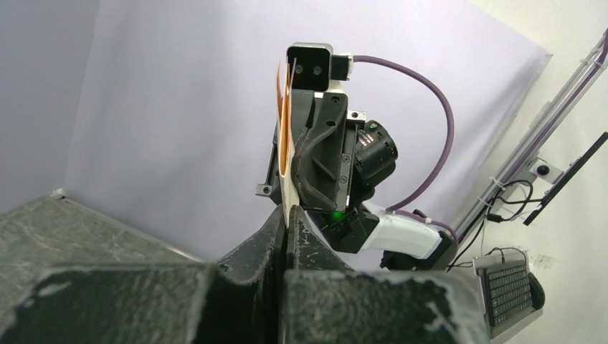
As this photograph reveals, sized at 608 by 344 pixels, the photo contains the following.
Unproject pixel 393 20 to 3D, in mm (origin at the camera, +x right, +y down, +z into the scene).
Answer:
(208, -355, 710)

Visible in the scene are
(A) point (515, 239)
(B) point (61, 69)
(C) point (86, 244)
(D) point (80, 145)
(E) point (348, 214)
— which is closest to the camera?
(E) point (348, 214)

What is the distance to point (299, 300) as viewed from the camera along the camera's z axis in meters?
0.032

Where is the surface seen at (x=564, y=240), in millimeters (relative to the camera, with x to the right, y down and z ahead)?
(869, 221, 1017)

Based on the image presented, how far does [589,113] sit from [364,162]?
895 millimetres

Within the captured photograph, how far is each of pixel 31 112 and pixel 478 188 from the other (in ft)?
3.575

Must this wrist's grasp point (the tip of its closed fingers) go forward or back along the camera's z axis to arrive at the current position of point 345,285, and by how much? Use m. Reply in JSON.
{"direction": "back", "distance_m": 0.117}

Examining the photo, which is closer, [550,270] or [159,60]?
[159,60]

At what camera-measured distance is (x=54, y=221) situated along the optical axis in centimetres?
74.5

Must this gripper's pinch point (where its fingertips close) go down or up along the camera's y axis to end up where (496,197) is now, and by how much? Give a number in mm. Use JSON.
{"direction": "down", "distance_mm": 37}

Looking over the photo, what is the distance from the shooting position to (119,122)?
79.3 centimetres

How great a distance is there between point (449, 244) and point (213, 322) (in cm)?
53.8

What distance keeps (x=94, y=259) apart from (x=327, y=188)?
0.695 metres

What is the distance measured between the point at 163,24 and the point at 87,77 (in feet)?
0.801

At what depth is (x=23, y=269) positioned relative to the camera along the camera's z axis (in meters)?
0.614

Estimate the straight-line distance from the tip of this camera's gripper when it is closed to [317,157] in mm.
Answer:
114

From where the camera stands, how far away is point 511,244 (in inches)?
39.53

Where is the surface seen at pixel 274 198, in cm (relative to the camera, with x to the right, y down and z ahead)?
(-2.4, 2.0, 25.9)

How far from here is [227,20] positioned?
2.287ft

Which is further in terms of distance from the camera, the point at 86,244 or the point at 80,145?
the point at 80,145

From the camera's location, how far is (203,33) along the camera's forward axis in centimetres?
70.8

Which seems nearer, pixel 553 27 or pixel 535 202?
pixel 535 202

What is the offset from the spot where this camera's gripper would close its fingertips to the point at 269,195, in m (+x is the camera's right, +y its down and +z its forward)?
(-0.022, 0.000, 0.110)

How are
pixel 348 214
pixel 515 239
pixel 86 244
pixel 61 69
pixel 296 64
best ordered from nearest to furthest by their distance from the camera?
pixel 296 64
pixel 348 214
pixel 61 69
pixel 86 244
pixel 515 239

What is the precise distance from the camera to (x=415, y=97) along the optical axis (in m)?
0.764

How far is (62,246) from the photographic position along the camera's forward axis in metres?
0.697

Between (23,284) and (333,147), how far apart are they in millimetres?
693
